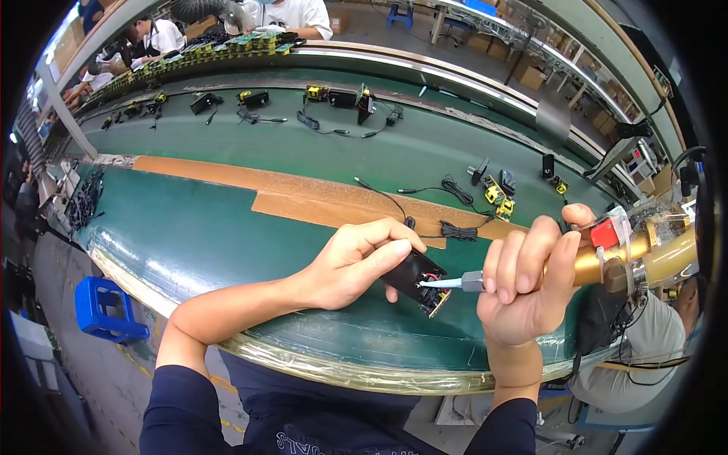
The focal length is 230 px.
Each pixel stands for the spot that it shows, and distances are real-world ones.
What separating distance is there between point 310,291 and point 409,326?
7.79 inches

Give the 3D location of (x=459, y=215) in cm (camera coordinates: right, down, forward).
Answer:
(19.3, -1.7, 41.6)

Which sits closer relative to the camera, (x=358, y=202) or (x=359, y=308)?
(x=359, y=308)

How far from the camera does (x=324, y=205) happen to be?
407 millimetres

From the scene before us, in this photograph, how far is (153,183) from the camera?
0.410 m

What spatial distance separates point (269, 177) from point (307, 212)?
0.376ft

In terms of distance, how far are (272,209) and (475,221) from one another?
37.7 centimetres

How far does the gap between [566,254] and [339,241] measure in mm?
177

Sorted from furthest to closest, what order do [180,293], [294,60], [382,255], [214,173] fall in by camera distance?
[294,60]
[214,173]
[180,293]
[382,255]

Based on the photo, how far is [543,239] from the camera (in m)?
0.111

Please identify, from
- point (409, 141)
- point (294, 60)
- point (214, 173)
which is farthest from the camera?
point (294, 60)

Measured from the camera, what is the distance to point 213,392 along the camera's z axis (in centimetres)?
17.8

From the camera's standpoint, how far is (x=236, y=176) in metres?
0.424

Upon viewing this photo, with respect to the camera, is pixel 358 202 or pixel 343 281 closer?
pixel 343 281

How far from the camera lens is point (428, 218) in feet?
1.331

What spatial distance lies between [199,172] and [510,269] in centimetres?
56.4

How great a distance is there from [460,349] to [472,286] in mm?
218

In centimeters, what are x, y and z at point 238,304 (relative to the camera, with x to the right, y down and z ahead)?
(-13.2, 8.9, 22.3)

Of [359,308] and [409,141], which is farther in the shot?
[409,141]

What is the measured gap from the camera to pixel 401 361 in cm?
30.6

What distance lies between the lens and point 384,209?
1.335 feet

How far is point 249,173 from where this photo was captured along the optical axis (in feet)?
1.405

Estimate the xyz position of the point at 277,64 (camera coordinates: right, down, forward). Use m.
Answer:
(-0.273, -0.543, 0.624)
